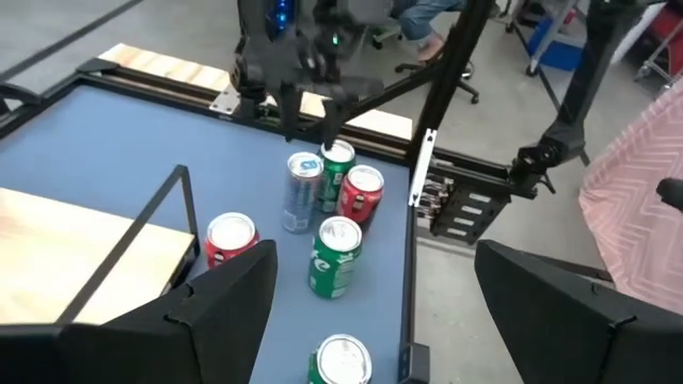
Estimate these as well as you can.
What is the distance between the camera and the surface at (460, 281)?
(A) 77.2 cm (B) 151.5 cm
B
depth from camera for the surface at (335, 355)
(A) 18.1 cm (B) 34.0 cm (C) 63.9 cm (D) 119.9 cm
B
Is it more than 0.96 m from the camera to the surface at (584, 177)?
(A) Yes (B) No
A
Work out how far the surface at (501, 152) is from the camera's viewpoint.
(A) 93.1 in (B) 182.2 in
A
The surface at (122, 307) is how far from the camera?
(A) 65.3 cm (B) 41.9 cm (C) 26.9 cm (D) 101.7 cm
B
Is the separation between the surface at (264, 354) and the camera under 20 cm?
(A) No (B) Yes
A
